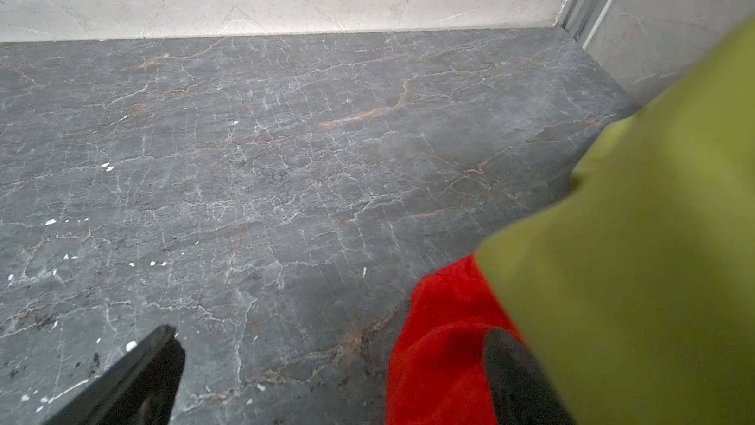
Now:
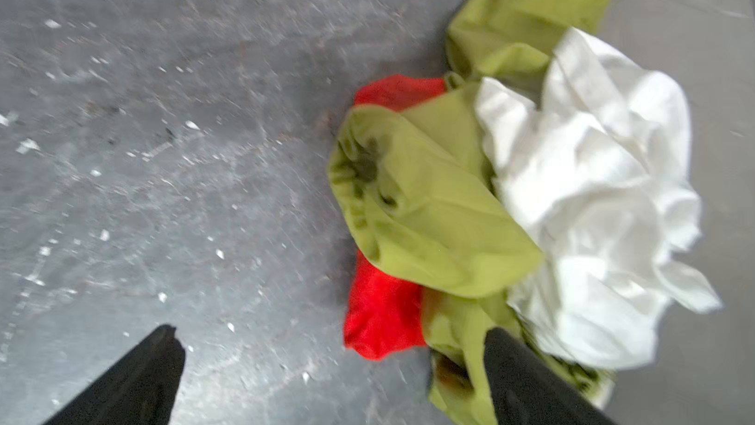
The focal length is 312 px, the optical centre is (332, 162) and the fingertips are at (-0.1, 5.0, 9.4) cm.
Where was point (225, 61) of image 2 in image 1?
[213, 250]
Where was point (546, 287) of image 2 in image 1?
out of view
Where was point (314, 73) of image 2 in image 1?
[340, 260]
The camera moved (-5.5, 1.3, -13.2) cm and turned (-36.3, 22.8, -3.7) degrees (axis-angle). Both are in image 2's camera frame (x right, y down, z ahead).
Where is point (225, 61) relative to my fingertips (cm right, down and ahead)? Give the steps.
Match in image 1: (213, 250)
Lens distortion: small
Corrected for the turn = (213, 250) rotated by (36.3, -22.8, 3.7) degrees = (21, 21)
Disparity in x = 21 - 225 = -204 px
Pixels from centre = 21 - 332 = -311 px
Depth = (focal length * move right - pixels from centre * move ahead) / disparity = (312 * (-5.5) - (-311) * (-13.2)) / (-204) = (-1716 - 4105.2) / (-204) = -5821.2 / (-204) = 28.5 cm
Right of the camera ~ -9.8 cm
Down from the camera ~ -8.6 cm
Offset = (right, down, depth) - fingertips = (-9.8, -8.6, 28.5) - (-0.1, 5.0, 9.4) = (-9.7, -13.6, 19.1) cm
Would the fingertips close on that exact spot? no
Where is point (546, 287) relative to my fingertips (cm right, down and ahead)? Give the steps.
Match in image 1: out of view, so can't triangulate
Estimated depth ~ 23.1 cm
Right of the camera ~ 16.0 cm
Down from the camera ~ 8.7 cm
Offset = (right, down, depth) - fingertips = (16.0, 8.7, 23.1) - (-0.1, 5.0, 9.4) = (16.1, 3.7, 13.7) cm
Would the fingertips close on that exact spot? no
